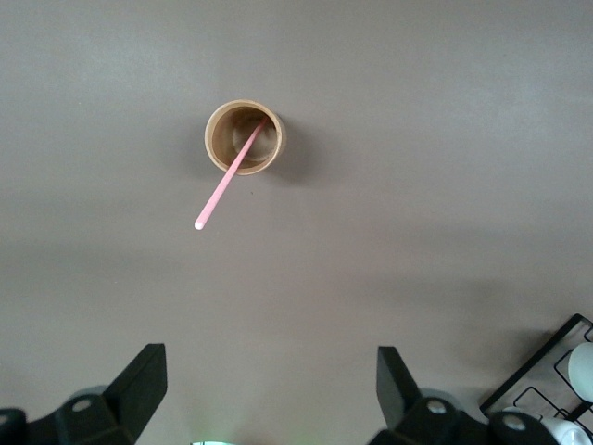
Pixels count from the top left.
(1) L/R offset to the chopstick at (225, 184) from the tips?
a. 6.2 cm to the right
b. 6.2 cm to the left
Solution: b
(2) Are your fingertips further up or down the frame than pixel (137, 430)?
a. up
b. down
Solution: a
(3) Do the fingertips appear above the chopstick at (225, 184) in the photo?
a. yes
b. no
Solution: b
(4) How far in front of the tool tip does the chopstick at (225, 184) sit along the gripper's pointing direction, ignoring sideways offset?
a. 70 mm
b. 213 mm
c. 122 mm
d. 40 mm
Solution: b
